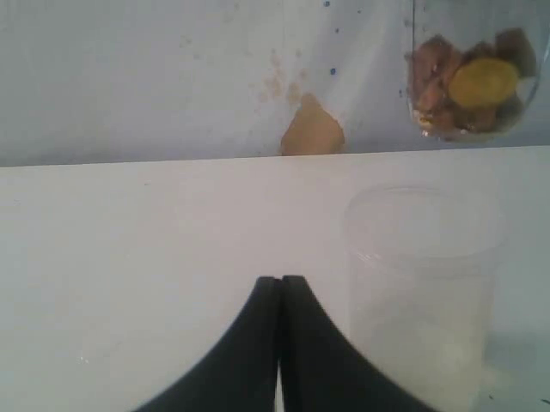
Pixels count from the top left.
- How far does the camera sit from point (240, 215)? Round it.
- 53 centimetres
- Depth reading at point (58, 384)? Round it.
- 32 centimetres
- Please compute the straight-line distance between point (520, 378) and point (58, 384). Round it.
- 33 centimetres
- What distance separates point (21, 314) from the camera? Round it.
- 39 centimetres
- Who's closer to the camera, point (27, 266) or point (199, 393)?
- point (199, 393)
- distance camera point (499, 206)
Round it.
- 51 centimetres
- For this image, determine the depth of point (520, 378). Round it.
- 30 centimetres
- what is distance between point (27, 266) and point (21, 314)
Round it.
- 8 centimetres
